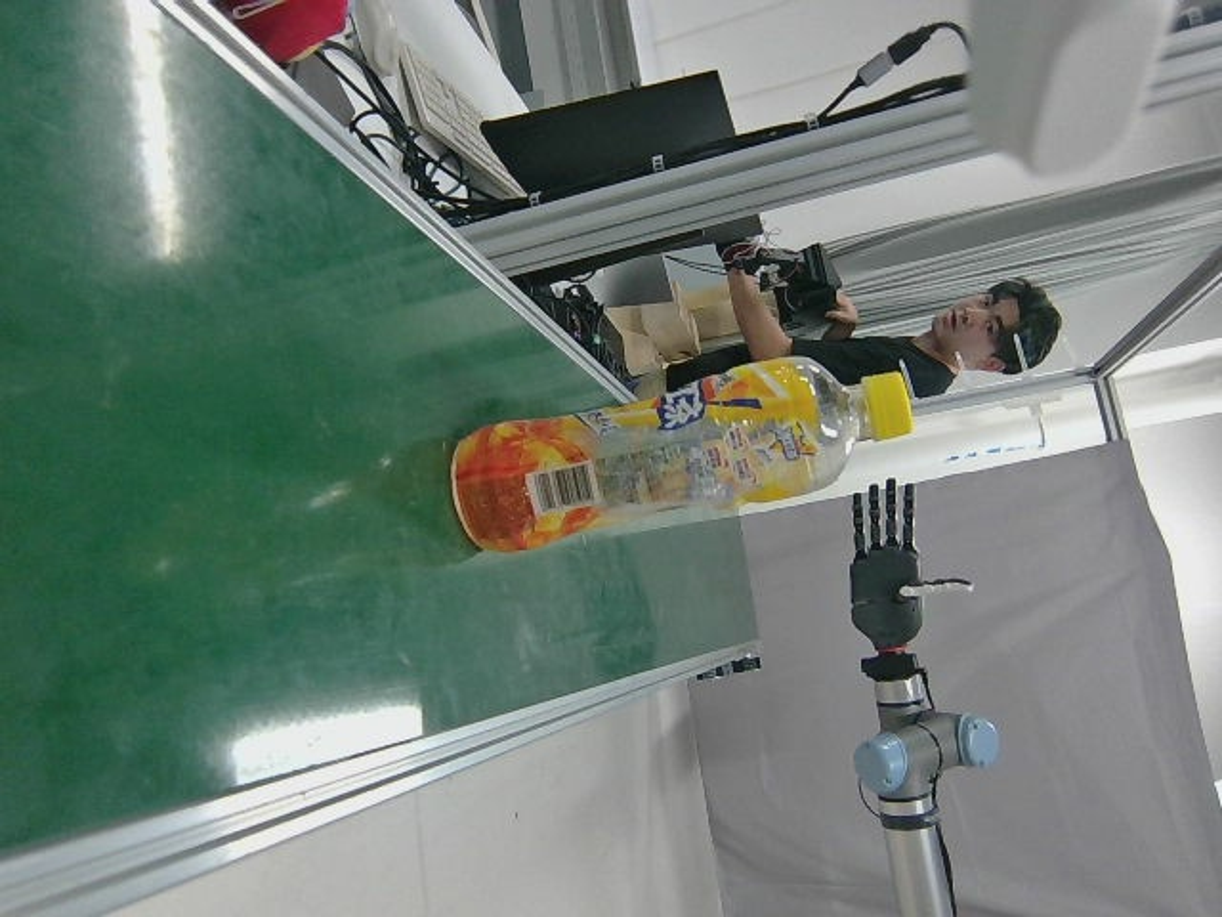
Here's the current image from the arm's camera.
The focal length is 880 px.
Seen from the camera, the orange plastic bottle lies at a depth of 0.394 m.
